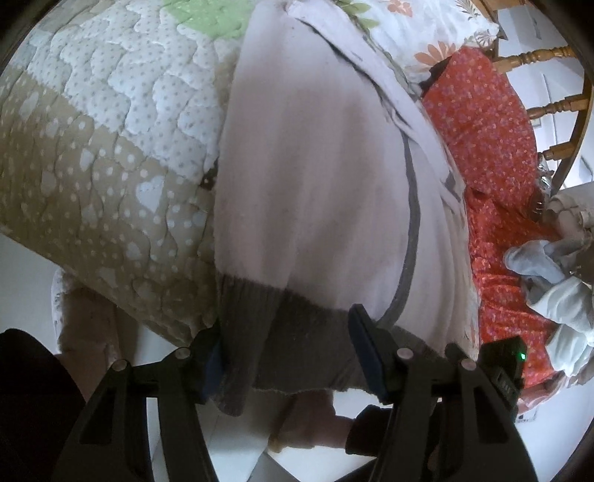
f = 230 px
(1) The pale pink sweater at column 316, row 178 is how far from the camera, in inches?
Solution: 5.0
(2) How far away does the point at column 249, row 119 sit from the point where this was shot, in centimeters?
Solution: 9.4
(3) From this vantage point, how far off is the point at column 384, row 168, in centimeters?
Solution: 17.5
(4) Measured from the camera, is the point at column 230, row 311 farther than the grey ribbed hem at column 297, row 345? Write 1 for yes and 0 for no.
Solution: 0
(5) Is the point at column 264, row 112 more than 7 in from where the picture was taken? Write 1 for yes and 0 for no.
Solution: 0
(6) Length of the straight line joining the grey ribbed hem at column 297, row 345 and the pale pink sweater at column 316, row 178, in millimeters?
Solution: 97
